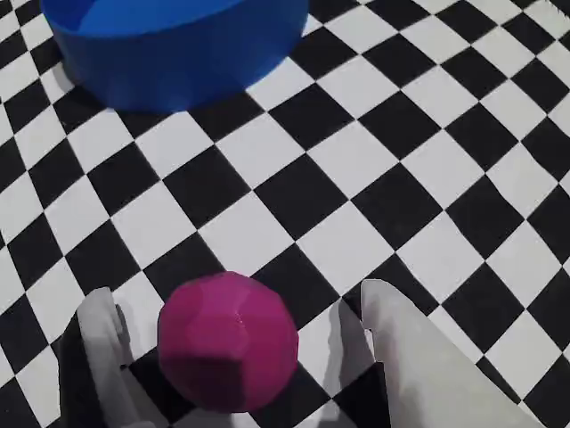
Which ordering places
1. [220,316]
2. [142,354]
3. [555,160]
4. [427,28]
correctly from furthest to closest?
[427,28]
[555,160]
[142,354]
[220,316]

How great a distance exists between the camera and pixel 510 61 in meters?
0.167

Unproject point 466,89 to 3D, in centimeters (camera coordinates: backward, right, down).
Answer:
(-16.0, 5.1, -4.2)

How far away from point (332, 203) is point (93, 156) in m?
0.081

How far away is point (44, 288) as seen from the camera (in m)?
0.127

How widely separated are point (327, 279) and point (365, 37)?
3.55 inches

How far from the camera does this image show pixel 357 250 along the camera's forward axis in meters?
0.137

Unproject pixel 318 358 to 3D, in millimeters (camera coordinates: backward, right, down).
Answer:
(-125, -1, 39)

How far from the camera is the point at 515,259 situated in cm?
13.8

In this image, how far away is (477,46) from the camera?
169 millimetres

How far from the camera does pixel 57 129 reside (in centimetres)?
15.0

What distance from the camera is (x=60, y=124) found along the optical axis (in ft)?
0.494

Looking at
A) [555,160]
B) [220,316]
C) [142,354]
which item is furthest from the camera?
[555,160]

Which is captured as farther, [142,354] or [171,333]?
[142,354]

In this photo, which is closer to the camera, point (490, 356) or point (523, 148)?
point (490, 356)

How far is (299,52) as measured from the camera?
0.539 feet

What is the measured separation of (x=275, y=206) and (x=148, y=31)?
0.206 ft

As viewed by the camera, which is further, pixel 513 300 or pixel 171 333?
pixel 513 300

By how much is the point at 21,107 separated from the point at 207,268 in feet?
0.345

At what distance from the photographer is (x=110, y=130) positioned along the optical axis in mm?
149

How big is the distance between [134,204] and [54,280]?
0.036 m

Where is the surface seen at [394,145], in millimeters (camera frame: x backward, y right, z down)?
(-150, 23, -20)

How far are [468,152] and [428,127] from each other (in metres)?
0.015
